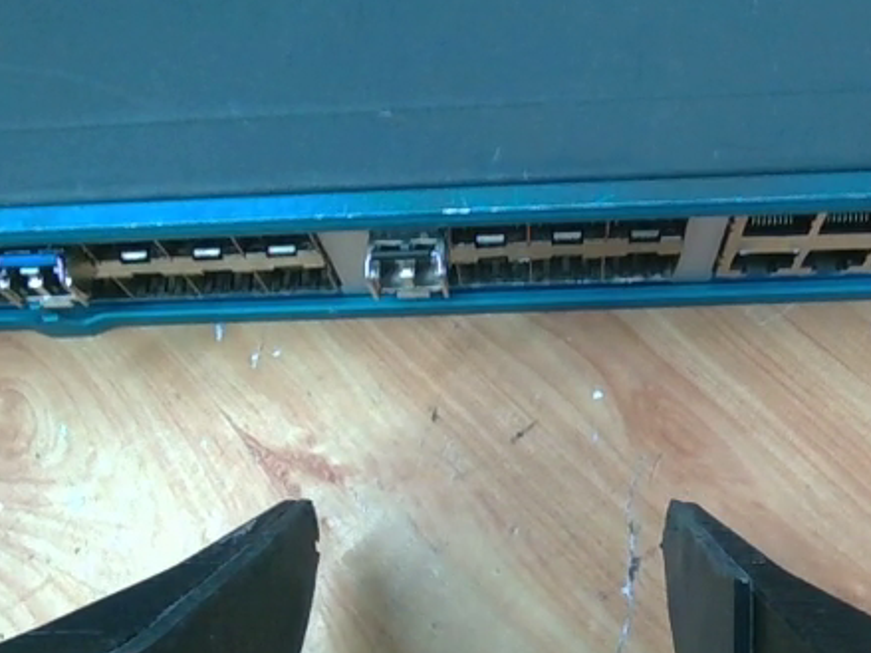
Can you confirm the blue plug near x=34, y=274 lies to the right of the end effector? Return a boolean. false
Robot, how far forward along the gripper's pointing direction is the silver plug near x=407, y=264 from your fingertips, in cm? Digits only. 3.6
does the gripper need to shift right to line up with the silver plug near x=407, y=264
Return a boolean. false
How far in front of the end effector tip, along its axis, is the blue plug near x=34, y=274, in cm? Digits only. 3.5
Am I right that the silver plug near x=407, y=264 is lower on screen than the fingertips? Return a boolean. false
